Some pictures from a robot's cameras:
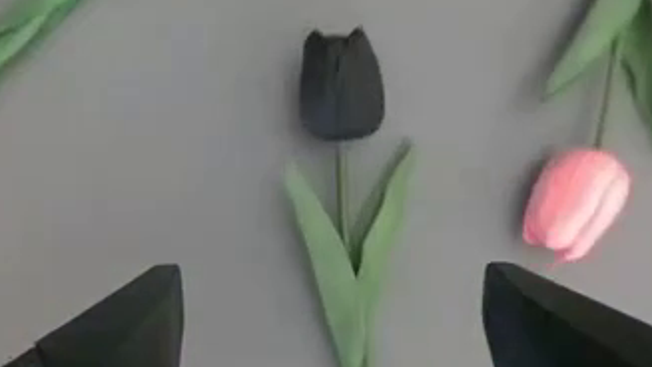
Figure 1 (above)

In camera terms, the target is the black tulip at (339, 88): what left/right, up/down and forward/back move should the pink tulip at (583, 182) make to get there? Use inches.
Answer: 3.8 inches to the left, 1.5 inches up, 0.0 inches back.
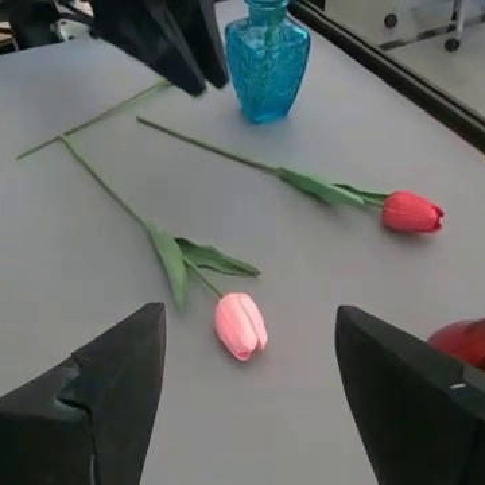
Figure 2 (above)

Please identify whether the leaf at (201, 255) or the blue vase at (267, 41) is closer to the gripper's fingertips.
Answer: The leaf.
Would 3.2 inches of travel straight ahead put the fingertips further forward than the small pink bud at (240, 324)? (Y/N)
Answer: N.
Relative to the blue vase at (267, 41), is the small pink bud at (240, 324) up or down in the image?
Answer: Down.
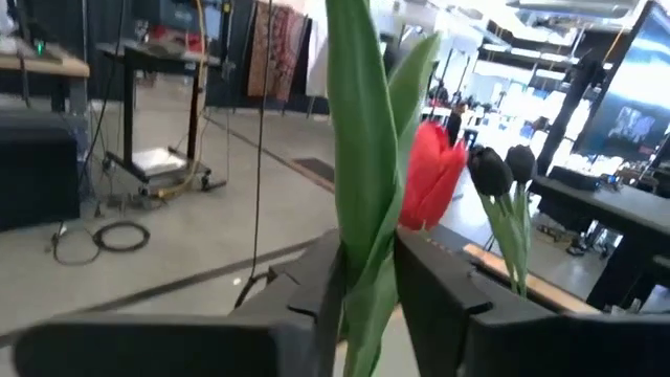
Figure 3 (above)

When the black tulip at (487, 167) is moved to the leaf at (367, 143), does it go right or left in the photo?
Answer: Left.
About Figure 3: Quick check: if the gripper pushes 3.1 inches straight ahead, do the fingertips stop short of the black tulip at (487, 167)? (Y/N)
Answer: Y.
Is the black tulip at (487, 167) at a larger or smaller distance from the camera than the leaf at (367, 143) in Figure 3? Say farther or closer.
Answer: Farther.
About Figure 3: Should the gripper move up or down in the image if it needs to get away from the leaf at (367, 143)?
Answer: Down.
